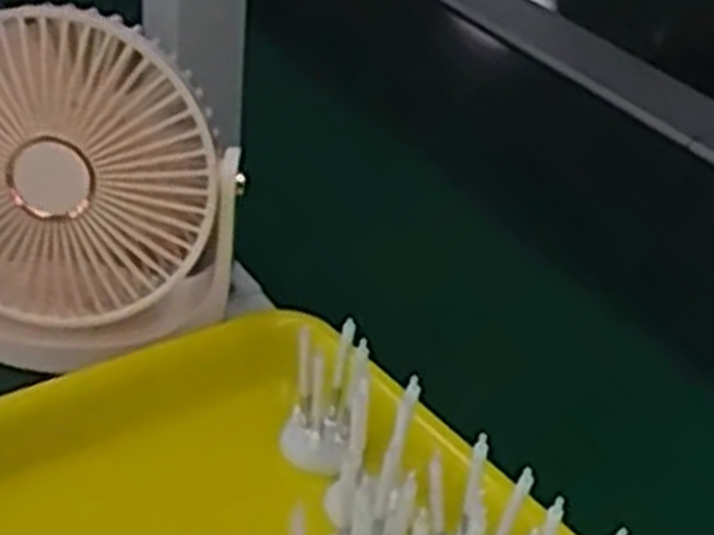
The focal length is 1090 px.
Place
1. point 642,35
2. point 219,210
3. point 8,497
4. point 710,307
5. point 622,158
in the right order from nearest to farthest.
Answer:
1. point 8,497
2. point 219,210
3. point 622,158
4. point 710,307
5. point 642,35

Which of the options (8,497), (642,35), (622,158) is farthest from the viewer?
(642,35)

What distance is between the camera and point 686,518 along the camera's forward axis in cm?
105.1

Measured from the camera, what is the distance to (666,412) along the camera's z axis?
1.011 metres

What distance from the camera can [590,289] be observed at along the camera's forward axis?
928 mm

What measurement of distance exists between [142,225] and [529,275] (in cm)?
45.6

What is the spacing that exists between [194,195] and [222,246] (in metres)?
0.034

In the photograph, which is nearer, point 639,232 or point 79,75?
point 79,75

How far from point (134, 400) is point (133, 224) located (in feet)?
0.281

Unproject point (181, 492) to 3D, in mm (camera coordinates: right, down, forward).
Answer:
(-80, 103, 499)

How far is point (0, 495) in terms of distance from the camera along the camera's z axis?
459 mm

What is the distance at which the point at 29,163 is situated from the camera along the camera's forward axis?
1.618 feet

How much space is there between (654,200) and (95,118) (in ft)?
1.757

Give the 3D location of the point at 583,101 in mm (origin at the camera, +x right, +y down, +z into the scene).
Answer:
(175, -128, 843)

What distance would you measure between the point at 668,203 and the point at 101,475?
0.588 meters

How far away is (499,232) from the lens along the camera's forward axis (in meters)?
0.867

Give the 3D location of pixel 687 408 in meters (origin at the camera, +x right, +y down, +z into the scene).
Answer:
(0.311, 0.132, 1.015)

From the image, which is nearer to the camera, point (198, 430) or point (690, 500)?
point (198, 430)

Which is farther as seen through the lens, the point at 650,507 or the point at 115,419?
the point at 650,507

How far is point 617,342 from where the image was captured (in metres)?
0.967

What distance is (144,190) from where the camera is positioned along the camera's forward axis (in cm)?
52.2

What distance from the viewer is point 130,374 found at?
1.570 feet

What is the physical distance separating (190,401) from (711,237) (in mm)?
595
